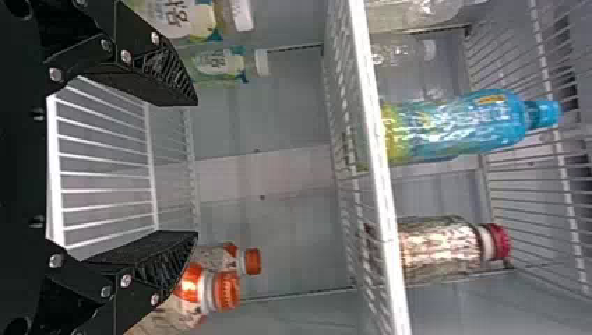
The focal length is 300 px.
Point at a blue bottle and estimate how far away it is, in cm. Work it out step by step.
Pixel: (475, 123)
Edge pixels: (469, 93), (476, 153)
Apparent span = √((476 - 469)² + (153 - 93)²) = 60 px
Physical span ≈ 6.1 cm
Distance from the camera = focal length · physical span / apparent span = 300 · 6.1 / 60 = 30.5 cm
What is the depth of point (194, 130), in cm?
60.8
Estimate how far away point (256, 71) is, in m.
0.457
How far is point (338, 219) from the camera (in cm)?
58.8
